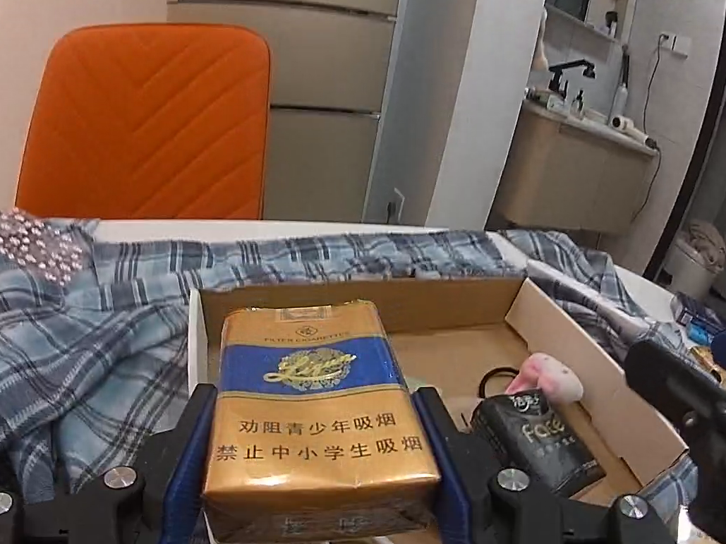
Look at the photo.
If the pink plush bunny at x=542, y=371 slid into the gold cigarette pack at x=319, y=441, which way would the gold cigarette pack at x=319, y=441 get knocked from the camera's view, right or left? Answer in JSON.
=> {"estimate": "left"}
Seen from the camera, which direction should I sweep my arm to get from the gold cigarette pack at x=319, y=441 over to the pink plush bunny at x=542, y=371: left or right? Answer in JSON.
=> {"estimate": "right"}
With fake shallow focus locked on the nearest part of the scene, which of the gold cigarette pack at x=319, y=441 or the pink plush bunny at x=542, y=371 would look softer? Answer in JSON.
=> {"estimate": "the pink plush bunny"}
